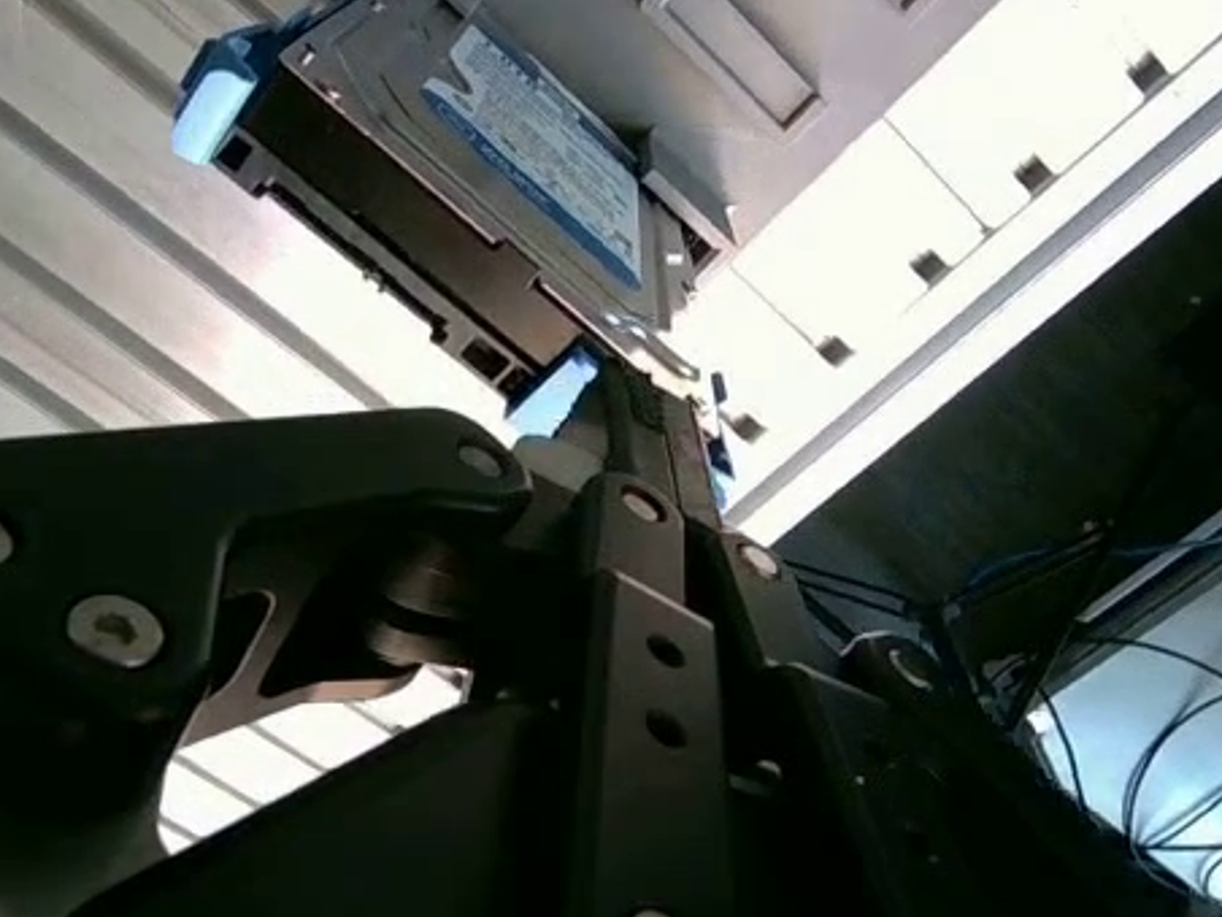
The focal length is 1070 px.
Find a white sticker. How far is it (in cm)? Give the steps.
Pixel: (533, 131)
Endpoints: (452, 57), (639, 230)
Apparent size = sqrt((639 - 452)**2 + (230 - 57)**2) = 255 px
True size ~ 5.7 cm
Distance from the camera = focal length * true size / apparent size = 1070 * 5.7 / 255 = 23.9 cm
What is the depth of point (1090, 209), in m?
0.329
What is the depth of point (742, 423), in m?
0.374
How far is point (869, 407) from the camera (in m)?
0.367
